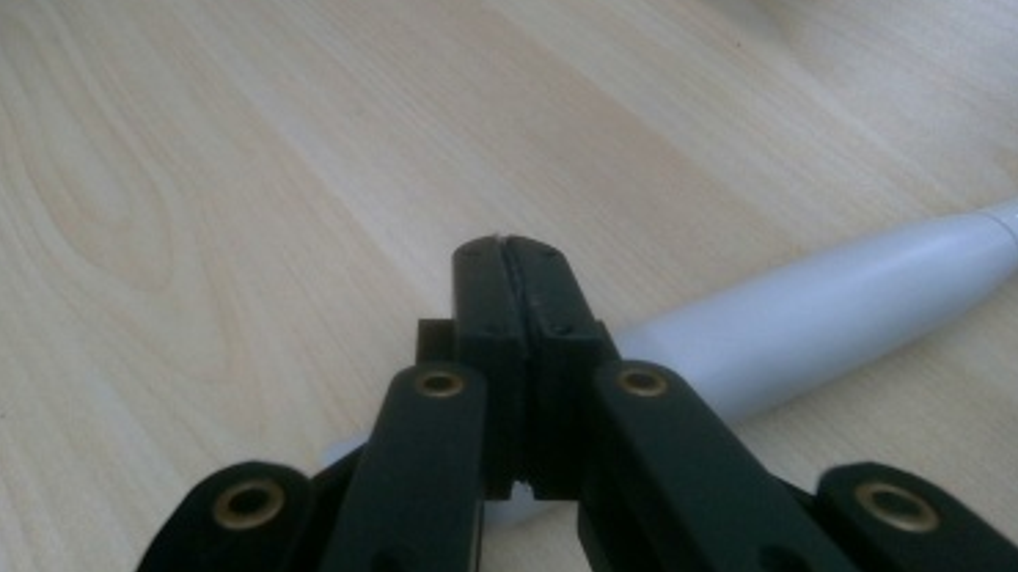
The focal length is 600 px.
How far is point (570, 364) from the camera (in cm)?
7.7
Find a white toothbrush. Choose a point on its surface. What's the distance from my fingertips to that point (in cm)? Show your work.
Where the fingertips would meet: at (494, 279), depth ≈ 11.2 cm
White toothbrush: at (829, 309), depth ≈ 12.4 cm
Ahead = object depth - fingertip depth = 12.4 - 11.2 = 1.2 cm
Right of the fingertips ≈ 7.1 cm
Down from the fingertips ≈ 0.7 cm
Total distance = √(ahead² + right² + down²) = √(1.2² + 7.1² + 0.7²) = 7.2 cm
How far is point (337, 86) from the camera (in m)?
0.179
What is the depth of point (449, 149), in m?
0.167
